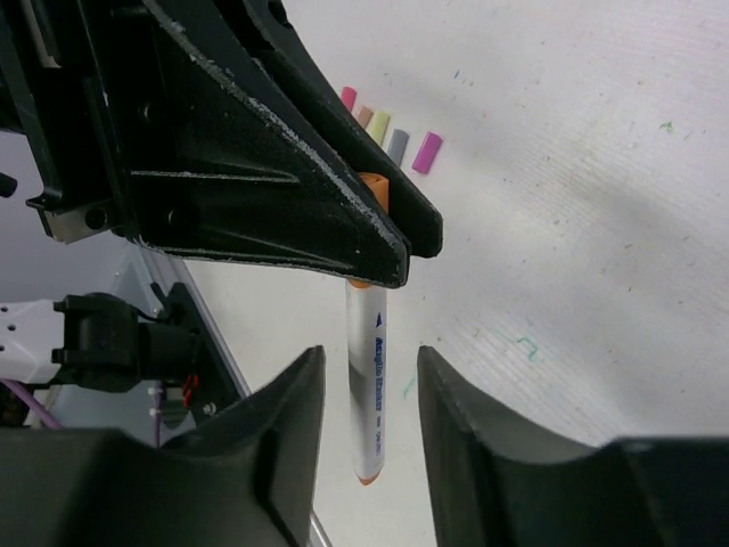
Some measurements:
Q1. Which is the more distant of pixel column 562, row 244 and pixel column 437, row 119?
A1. Pixel column 437, row 119 is farther.

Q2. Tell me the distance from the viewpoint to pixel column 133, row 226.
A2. 5.0 inches, roughly.

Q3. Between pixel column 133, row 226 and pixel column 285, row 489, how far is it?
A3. 3.4 inches

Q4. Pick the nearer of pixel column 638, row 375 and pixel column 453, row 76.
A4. I'd say pixel column 638, row 375.

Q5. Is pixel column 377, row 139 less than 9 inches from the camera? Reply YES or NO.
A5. NO

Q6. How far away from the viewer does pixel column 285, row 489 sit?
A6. I'd estimate 3.3 inches.

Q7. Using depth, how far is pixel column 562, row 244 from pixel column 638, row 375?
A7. Roughly 3.4 inches.

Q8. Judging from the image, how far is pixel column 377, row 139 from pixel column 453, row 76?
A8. Best guess: 3.1 inches.

